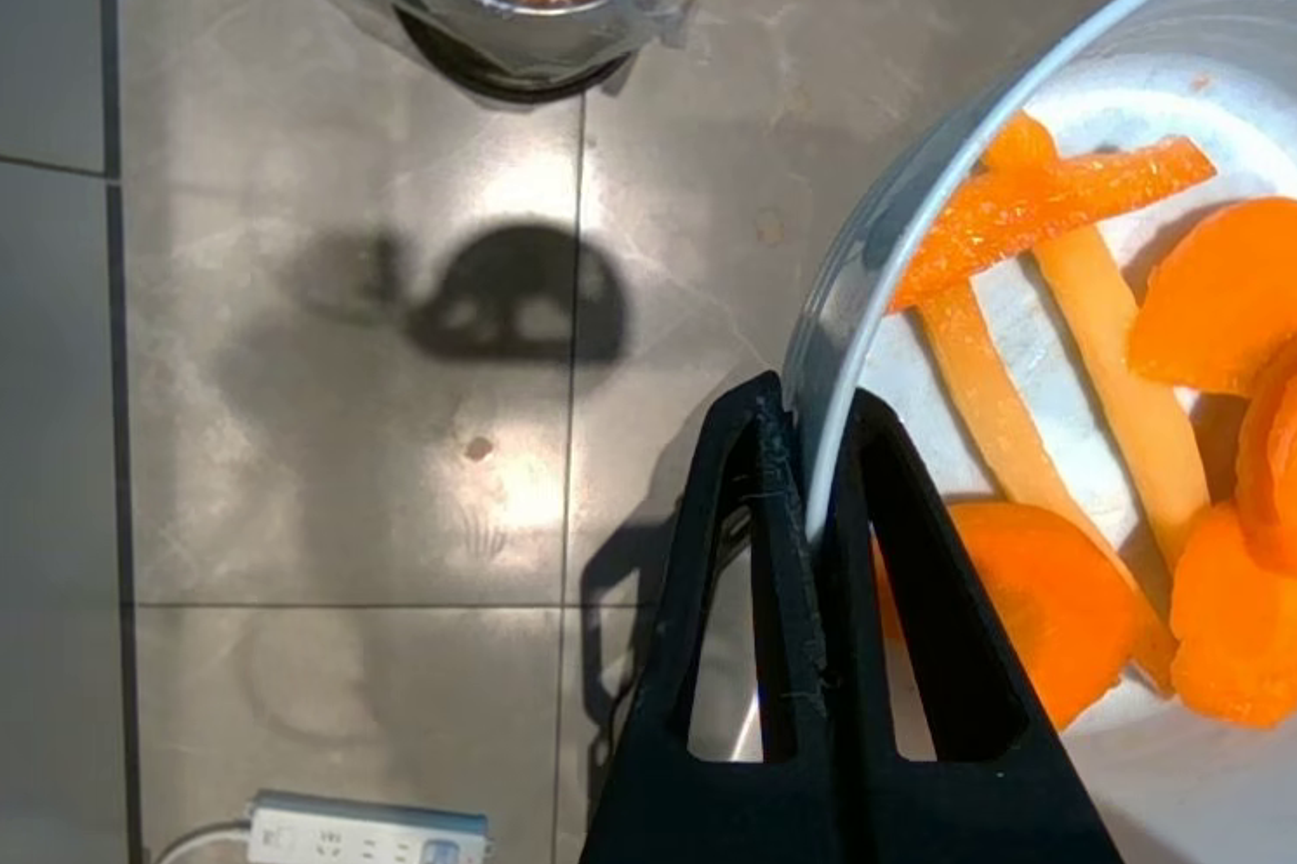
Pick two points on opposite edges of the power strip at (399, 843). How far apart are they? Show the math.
Actual span ~ 21.0 cm
Edges: (251, 825), (487, 854)
Span in the image = sqrt((487 - 251)**2 + (854 - 825)**2) = 238 px
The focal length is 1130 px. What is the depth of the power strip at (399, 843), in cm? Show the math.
Depth = focal length * actual span / span in the image = 1130 * 21.0 / 238 = 99.7 cm
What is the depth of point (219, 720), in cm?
100.1
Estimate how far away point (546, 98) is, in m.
0.944
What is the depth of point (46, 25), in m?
0.696
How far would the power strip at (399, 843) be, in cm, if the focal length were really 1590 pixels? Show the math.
Depth = focal length * actual span / span in the image = 1590 * 21.0 / 238 = 140.3 cm
